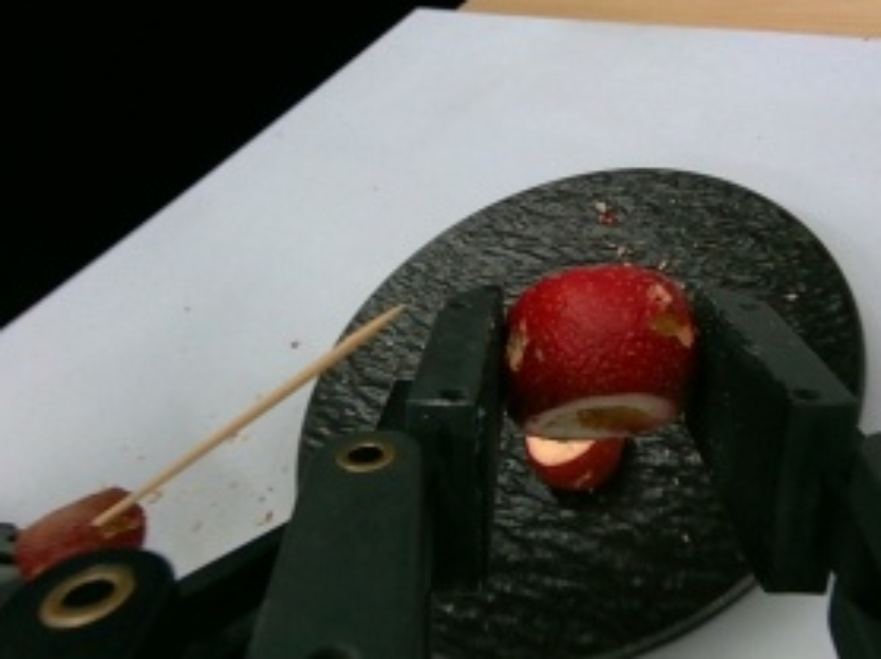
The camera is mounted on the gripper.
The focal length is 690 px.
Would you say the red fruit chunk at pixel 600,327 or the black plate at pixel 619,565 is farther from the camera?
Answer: The farther one is the black plate.
